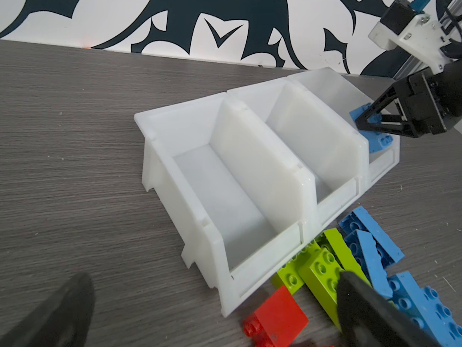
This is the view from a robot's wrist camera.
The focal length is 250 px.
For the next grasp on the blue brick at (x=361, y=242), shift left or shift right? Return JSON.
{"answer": "right"}
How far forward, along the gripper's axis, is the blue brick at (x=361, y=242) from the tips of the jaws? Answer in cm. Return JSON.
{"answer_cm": 14.0}
